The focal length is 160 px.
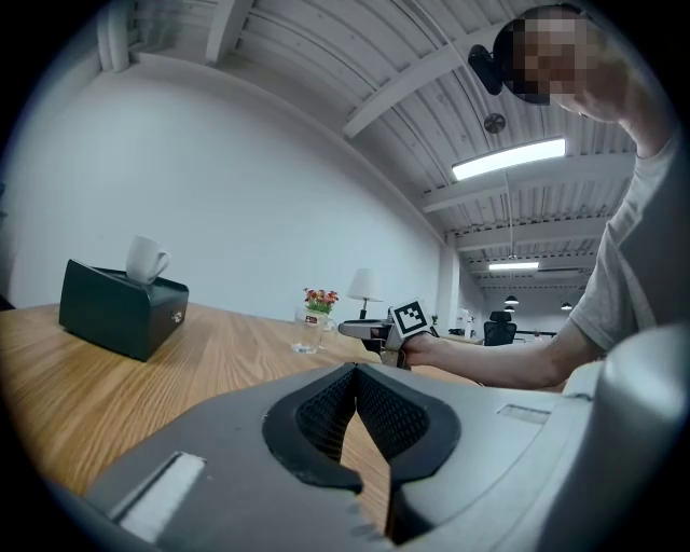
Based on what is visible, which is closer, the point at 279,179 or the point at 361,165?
the point at 279,179

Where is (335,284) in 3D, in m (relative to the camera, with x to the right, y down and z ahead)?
(-0.110, 0.067, 1.532)

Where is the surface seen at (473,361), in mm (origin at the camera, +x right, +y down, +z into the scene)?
(243, 163, 246)

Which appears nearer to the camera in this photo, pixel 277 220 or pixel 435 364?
pixel 435 364

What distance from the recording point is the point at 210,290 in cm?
93.2

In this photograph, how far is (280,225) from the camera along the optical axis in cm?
122.3

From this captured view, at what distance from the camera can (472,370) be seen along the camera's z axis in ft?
0.796

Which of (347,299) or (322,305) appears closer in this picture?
(322,305)

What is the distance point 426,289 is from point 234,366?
2.692 meters

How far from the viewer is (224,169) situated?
0.925 metres

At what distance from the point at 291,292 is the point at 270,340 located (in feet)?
3.134

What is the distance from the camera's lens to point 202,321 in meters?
0.328

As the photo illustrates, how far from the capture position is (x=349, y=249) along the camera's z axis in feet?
5.310

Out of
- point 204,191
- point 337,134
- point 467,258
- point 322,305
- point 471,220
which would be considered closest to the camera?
point 322,305

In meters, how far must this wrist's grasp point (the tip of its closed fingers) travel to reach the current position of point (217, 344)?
0.285

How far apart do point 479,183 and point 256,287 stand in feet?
8.948

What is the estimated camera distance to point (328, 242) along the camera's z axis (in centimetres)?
147.7

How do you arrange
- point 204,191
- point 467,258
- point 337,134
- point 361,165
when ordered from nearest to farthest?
point 204,191 → point 337,134 → point 361,165 → point 467,258

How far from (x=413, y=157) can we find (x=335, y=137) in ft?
3.348

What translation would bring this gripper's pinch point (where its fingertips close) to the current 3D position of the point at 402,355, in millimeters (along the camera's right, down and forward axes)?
(106, 108, 197)

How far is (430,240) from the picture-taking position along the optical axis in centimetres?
259.1

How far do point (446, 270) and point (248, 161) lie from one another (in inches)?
126.68

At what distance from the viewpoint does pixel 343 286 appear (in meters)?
1.581

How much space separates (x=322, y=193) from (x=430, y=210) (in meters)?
1.708

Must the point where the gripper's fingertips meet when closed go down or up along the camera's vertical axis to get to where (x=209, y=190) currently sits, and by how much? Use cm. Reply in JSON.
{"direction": "up", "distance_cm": 67.9}

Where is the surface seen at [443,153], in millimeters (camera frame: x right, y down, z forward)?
(1181, -1521, 1542)

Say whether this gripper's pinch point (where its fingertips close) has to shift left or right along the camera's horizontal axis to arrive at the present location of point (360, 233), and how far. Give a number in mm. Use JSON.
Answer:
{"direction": "right", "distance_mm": 133}
